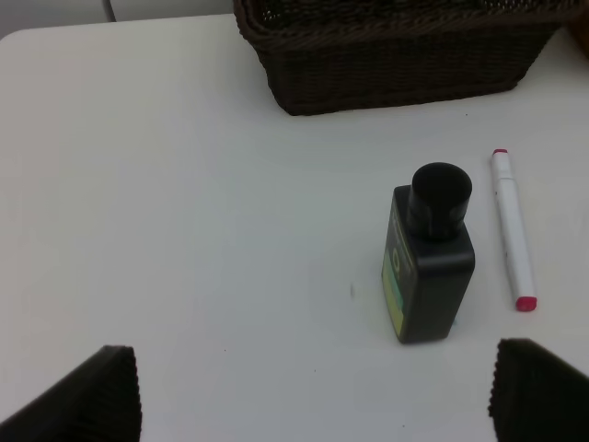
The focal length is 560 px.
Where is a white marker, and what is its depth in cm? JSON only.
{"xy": [503, 183], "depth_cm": 47.9}
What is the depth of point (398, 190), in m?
0.365
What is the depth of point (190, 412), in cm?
38.7
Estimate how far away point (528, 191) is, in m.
0.485
